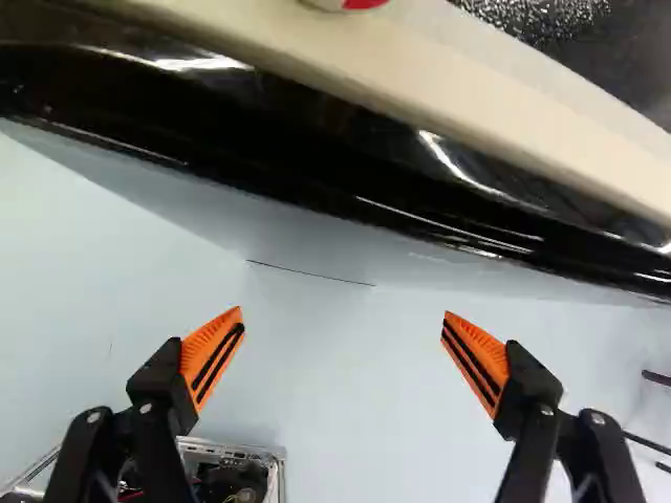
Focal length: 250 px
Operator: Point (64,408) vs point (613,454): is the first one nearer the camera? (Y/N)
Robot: N
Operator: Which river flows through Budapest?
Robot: The Danube flows through Budapest.
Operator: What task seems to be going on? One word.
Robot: Unclear
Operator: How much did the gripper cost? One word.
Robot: Unknown
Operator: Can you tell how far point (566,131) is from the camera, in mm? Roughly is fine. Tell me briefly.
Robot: Maybe 118 millimetres.
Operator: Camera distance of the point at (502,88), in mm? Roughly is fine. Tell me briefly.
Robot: The depth is 111 millimetres.
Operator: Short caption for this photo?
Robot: Open orange-tipped gripper over a pale surface
